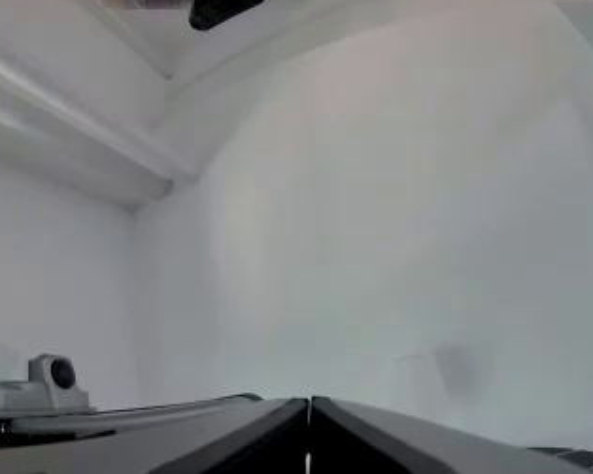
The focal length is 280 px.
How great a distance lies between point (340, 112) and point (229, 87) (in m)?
0.726

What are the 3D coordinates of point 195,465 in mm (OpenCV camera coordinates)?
(-27, 57, 58)

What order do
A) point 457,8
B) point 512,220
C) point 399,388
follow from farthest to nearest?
point 457,8, point 512,220, point 399,388

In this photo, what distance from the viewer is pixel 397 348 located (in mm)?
852

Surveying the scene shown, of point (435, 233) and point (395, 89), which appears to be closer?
point (435, 233)

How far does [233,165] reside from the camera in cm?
130.7

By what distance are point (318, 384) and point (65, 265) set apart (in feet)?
4.037

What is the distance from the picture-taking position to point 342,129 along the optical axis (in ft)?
3.686

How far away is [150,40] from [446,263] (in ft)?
7.922

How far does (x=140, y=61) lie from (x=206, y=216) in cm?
142.8

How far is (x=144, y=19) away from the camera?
165.5 centimetres

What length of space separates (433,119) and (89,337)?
1.736 m

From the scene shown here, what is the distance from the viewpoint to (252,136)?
1.309 meters

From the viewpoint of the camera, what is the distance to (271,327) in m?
1.045

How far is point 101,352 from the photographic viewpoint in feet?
3.761

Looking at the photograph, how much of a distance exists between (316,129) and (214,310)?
877mm

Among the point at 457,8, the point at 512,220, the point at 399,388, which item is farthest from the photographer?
the point at 457,8

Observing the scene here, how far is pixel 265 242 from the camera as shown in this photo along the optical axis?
3.734 feet

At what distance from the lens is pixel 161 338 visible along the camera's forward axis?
1249 mm

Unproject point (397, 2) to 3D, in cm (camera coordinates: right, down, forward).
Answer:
(50.5, -124.8, 123.3)

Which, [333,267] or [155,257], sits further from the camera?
[155,257]

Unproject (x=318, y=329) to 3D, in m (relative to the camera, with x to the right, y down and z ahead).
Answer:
(0.075, 0.328, 0.972)

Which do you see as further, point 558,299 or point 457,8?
point 457,8
